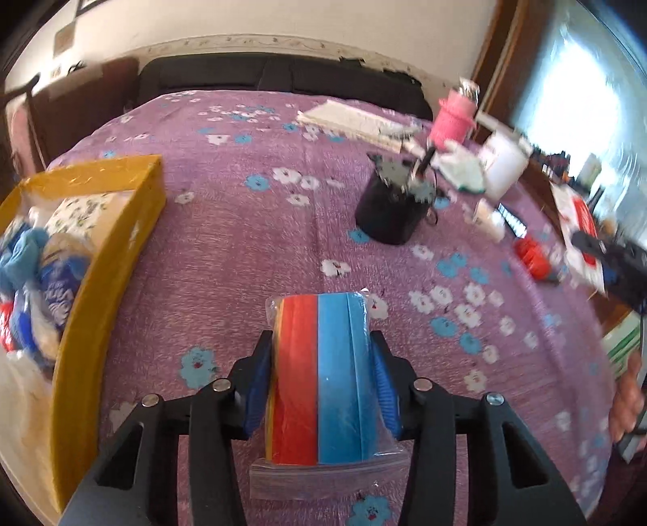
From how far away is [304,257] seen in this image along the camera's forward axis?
177 millimetres

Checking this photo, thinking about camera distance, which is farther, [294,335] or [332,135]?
[332,135]

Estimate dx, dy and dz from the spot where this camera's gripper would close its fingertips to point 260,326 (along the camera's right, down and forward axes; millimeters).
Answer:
(-35, -4, 6)

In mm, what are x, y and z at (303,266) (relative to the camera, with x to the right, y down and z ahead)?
(-13, -4, 171)

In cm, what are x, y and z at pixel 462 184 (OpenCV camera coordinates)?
(21.2, -13.3, 31.8)

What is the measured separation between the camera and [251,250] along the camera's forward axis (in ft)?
0.560

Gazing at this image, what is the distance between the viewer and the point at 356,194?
24.6 centimetres

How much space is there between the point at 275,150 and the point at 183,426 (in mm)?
292

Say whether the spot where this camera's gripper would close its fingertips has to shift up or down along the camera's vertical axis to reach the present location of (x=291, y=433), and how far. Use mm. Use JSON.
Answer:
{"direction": "down", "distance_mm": 30}

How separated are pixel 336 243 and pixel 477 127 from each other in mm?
1508

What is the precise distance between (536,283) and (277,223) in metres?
0.320

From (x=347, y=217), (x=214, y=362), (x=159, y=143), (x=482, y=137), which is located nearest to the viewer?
(x=214, y=362)

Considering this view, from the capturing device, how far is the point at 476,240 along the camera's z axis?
25.1cm

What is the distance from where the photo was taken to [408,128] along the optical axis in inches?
15.41

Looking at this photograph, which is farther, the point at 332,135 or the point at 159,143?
the point at 332,135

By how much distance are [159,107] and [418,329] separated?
1.980ft

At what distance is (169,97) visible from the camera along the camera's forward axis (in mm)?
410

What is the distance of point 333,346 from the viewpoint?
107 millimetres

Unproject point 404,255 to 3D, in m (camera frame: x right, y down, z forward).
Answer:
(0.070, -0.014, 0.204)

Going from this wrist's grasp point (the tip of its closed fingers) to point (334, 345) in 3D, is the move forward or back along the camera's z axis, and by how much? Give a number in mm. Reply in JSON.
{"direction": "back", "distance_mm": 23}

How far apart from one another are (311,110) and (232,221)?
374mm

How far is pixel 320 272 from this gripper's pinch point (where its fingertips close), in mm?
53

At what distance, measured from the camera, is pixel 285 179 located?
23.6 centimetres

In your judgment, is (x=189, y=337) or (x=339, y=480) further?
(x=189, y=337)

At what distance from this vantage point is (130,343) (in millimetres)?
107

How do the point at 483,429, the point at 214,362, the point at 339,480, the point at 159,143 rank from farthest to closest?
1. the point at 159,143
2. the point at 214,362
3. the point at 339,480
4. the point at 483,429

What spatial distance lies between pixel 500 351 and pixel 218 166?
1.046ft
